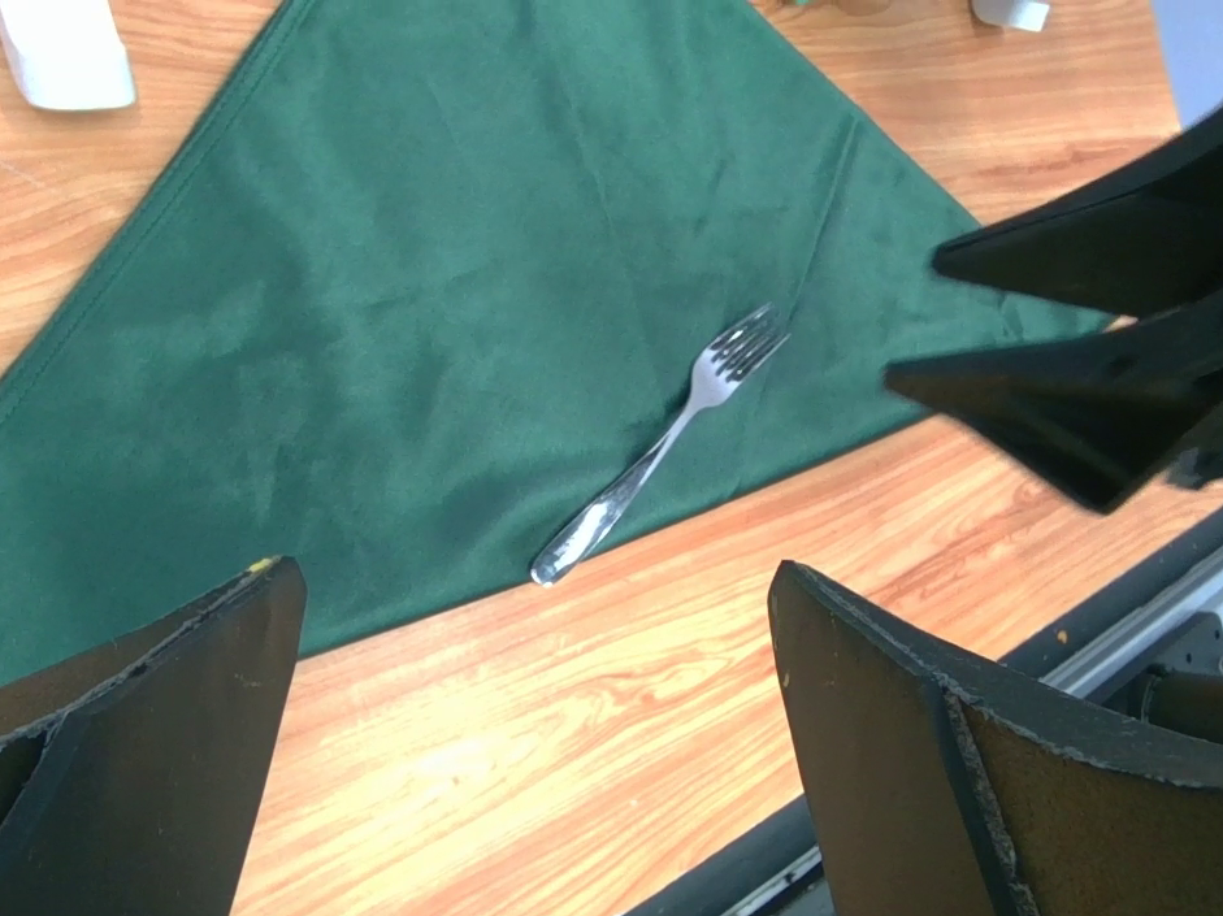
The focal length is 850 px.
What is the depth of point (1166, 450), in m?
0.229
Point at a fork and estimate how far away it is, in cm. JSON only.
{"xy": [755, 335], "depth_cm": 38.8}
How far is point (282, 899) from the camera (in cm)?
27.2
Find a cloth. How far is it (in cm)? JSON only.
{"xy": [490, 192], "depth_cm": 32.9}
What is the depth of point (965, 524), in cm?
44.9
